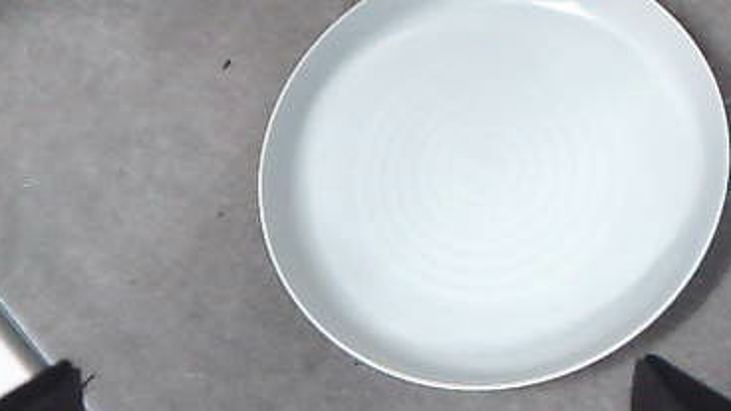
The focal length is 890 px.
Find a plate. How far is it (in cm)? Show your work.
Position in the image: (495, 165)
Endpoints: (259, 171), (730, 171)
Size in pixels = 730 - 259 = 471 px
Physical size ≈ 18.5 cm
Depth = focal length * physical size / size in pixels = 890 * 18.5 / 471 = 35.0 cm
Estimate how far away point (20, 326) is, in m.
0.41
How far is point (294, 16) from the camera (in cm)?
43.1
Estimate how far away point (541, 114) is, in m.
0.37
